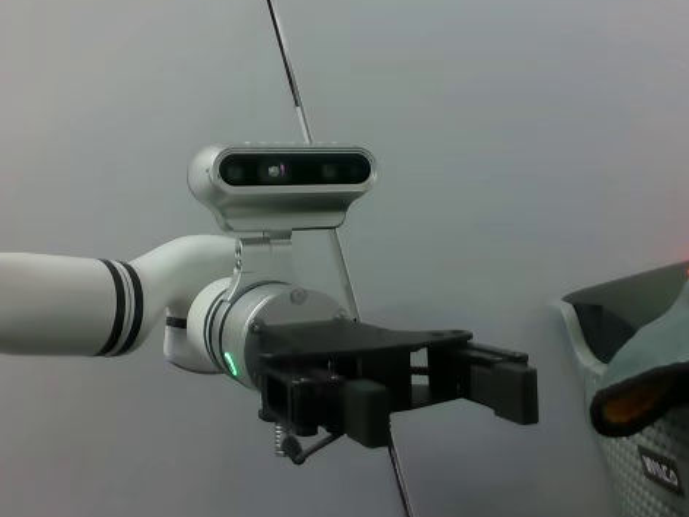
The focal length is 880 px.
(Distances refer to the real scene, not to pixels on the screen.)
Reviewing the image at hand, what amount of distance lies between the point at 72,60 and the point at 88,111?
4.0 centimetres

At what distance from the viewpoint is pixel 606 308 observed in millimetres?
656

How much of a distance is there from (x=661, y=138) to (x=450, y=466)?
1.063 ft

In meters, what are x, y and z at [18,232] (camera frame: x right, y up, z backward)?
(-0.245, 0.019, -0.672)

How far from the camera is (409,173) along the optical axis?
710 millimetres

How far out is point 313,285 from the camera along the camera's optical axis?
70.3cm

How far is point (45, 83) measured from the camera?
67.2cm

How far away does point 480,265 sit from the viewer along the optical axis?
2.362 feet

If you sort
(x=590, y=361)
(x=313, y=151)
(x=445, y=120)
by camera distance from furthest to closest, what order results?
1. (x=445, y=120)
2. (x=590, y=361)
3. (x=313, y=151)

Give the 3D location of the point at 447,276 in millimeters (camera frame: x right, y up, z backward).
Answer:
(84, -15, -717)

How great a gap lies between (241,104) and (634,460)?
0.386 m

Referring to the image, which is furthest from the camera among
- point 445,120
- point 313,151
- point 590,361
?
point 445,120

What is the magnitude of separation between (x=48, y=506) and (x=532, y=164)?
1.510ft

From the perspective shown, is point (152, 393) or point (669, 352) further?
point (152, 393)

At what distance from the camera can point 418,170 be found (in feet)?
2.332

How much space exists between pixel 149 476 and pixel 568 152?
422 mm

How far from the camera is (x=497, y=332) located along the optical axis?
2.374 ft

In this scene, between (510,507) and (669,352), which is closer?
(669,352)

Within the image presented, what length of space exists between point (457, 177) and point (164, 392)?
0.287m

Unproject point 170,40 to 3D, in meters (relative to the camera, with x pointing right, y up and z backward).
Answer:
(-0.134, 0.168, -0.682)

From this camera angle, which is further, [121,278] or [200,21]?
[200,21]

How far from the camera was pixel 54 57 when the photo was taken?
0.672 metres

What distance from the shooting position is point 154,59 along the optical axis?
68.1cm
